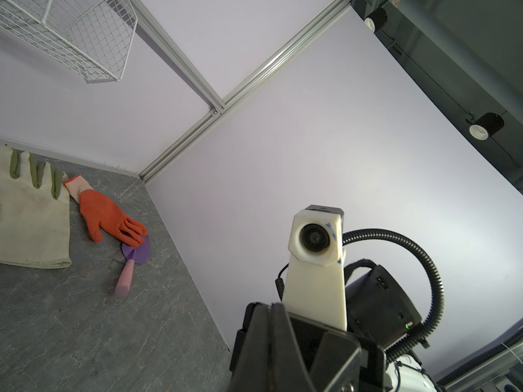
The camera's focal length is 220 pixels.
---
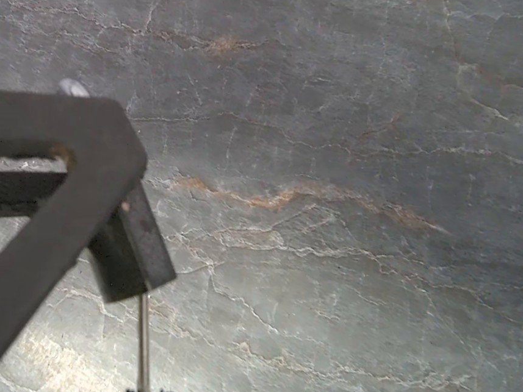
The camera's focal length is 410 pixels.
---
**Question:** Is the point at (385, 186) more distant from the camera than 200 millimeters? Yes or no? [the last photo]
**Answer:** yes

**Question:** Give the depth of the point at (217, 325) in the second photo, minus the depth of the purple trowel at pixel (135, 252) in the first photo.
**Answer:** -291 millimeters

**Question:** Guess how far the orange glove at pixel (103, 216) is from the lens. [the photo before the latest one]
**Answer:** ~548 millimeters

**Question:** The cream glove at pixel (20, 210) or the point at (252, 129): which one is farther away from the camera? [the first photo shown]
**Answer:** the point at (252, 129)

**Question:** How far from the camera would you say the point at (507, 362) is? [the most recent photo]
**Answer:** ~298 millimeters

